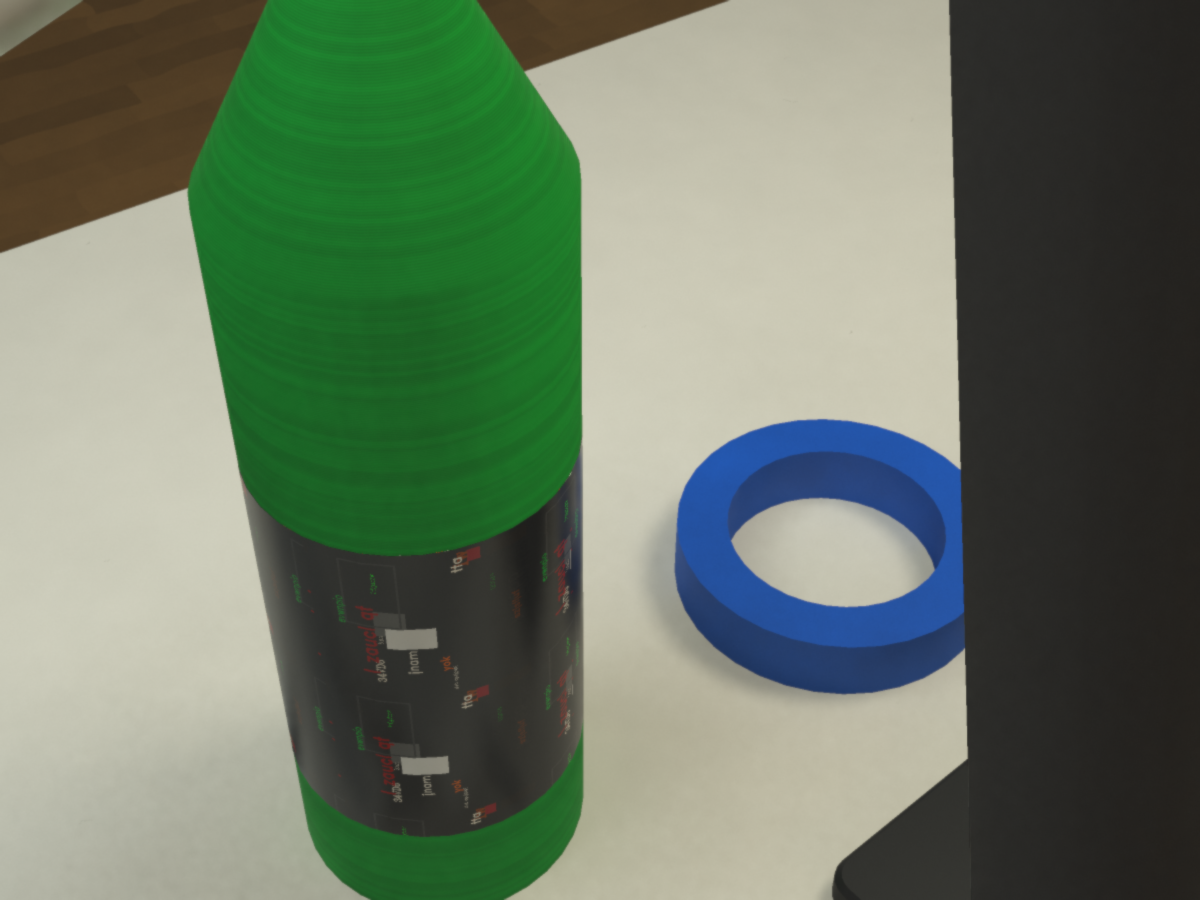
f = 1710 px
Query: At what distance from the camera does the spot at pixel (x=813, y=446) appear? Use centimeters.
Result: The scene depth at the spot at pixel (x=813, y=446) is 62.7 cm.
Query: Would the spot at pixel (x=986, y=714) be more than 30 cm from the camera in this shot?
Result: no
Query: Where along the depth axis is the spot at pixel (x=22, y=386), counting from the camera? Use centimeters.
Result: In camera coordinates, the spot at pixel (x=22, y=386) has a depth of 68.6 cm.
Query: Is the distance from the camera to the spot at pixel (x=851, y=802) smaller than the distance from the camera to the spot at pixel (x=502, y=697)?
Result: no
Query: Estimate the true distance between the spot at pixel (x=289, y=710) and the spot at pixel (x=502, y=697). Use centimeters.
Result: Measured point to point, the spot at pixel (x=289, y=710) and the spot at pixel (x=502, y=697) are 6.8 cm apart.
